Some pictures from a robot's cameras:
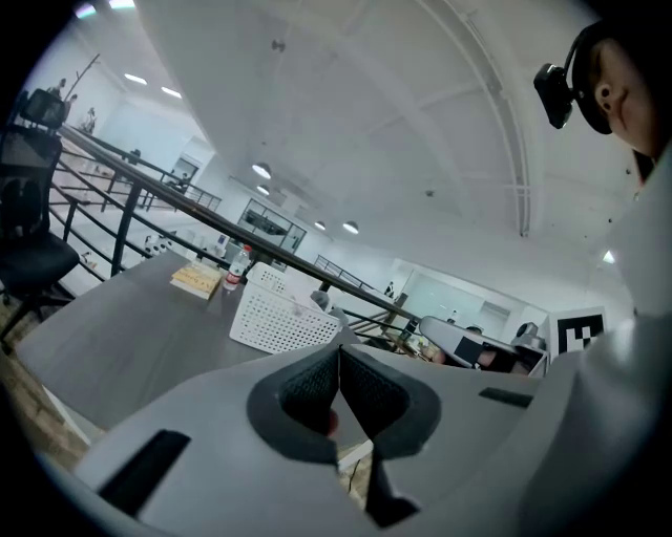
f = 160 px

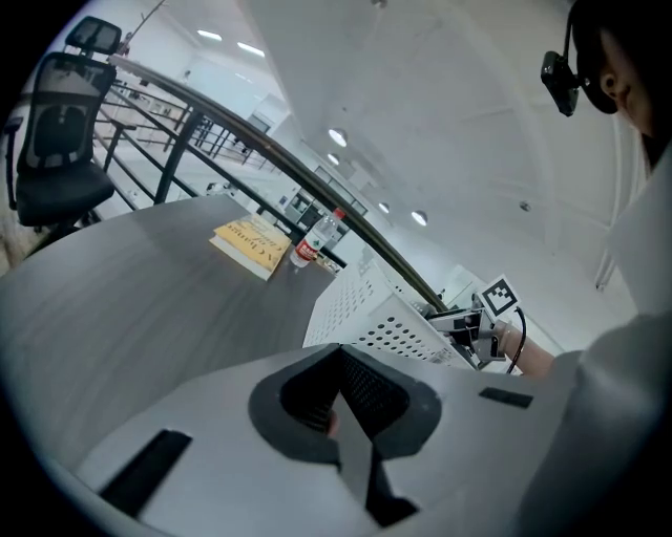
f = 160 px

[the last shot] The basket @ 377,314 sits 0.18m from the camera.
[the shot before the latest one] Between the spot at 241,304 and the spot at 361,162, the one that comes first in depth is the spot at 241,304.
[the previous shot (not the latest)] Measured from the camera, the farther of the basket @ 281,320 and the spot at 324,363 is the basket @ 281,320.
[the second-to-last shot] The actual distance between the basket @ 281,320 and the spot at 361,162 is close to 3.97m.
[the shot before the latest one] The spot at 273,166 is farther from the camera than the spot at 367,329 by 1.13m.
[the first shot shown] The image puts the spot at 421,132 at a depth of 1.97m.
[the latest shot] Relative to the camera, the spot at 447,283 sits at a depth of 4.19m.
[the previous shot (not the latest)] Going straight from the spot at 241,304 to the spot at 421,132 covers 3.27m.
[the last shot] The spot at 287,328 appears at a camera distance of 0.30m.
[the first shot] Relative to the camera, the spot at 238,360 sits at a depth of 0.36m.
